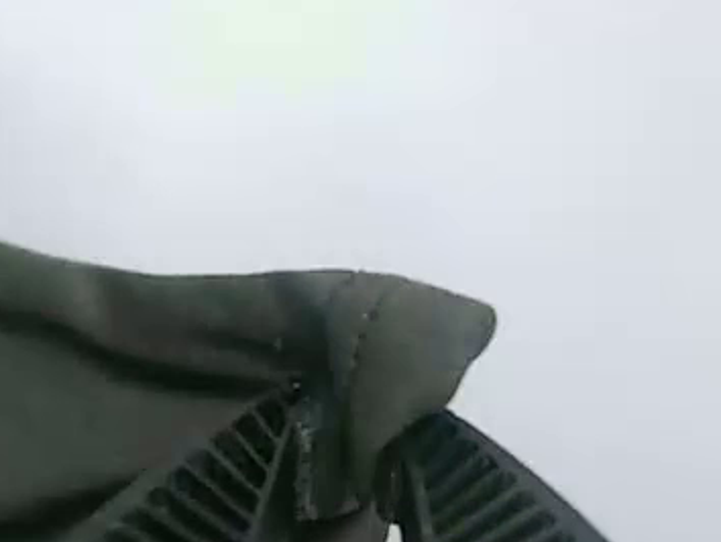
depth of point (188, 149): 0.47 meters
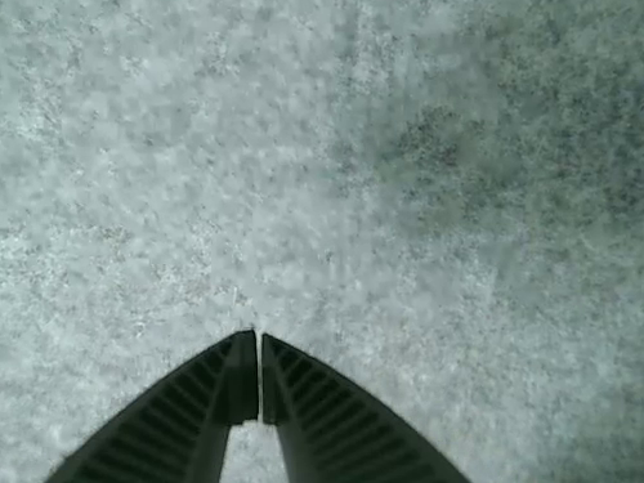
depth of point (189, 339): 0.19 meters
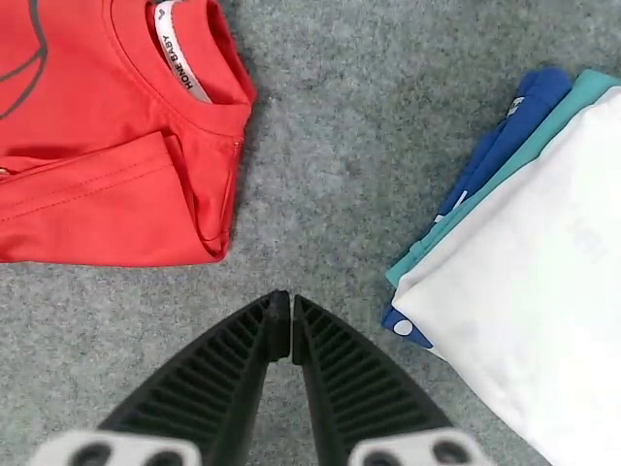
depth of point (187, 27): 0.21 meters
